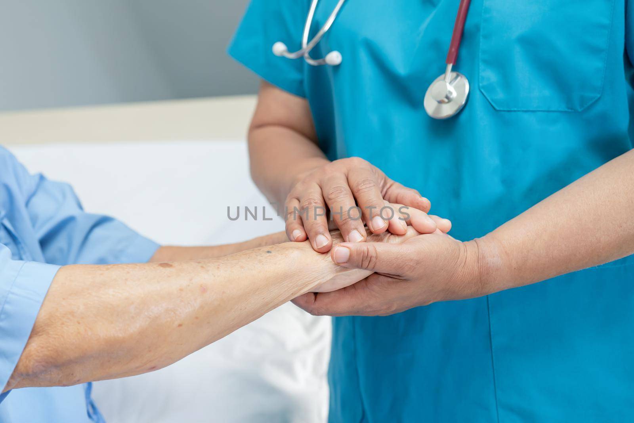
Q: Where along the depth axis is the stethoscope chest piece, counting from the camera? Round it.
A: about 68 centimeters
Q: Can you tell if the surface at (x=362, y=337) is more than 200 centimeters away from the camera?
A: nope
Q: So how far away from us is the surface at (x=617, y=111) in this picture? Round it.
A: about 65 centimeters
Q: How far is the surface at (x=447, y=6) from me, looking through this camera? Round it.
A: about 70 centimeters
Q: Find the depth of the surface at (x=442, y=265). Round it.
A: about 65 centimeters
